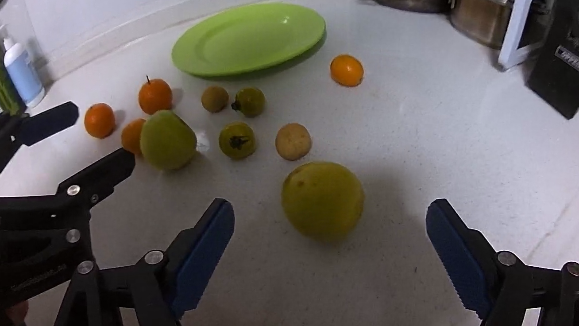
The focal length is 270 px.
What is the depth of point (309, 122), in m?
0.247
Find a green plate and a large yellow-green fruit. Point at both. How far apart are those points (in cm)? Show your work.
Green plate: at (251, 37), depth ~ 36.6 cm
Large yellow-green fruit: at (322, 195), depth ~ 14.1 cm
Offset in the image plane ~ 19.4 cm
Depth offset = 36.6 - 14.1 = 22.5 cm
Straight-line distance = sqrt(offset in the image plane**2 + depth offset**2) = sqrt(19.4**2 + 22.5**2) = 29.7 cm
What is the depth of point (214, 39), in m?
0.370
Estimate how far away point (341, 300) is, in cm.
13.6
